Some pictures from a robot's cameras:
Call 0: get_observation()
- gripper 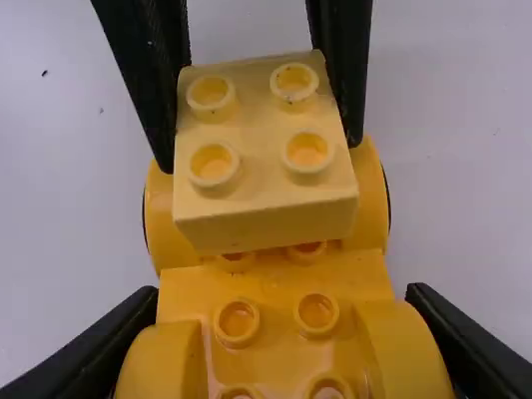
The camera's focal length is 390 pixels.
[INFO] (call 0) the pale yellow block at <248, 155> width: 32 mm
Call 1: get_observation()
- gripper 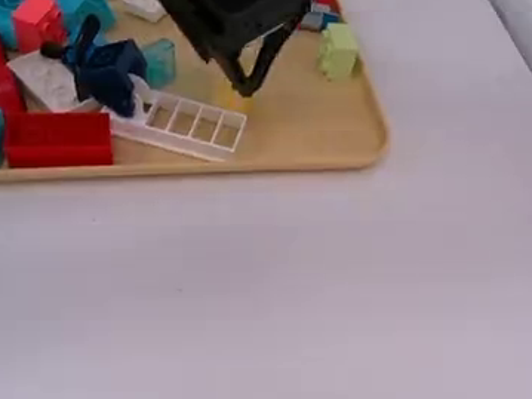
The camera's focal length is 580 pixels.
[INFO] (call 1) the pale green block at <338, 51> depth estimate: 462 mm
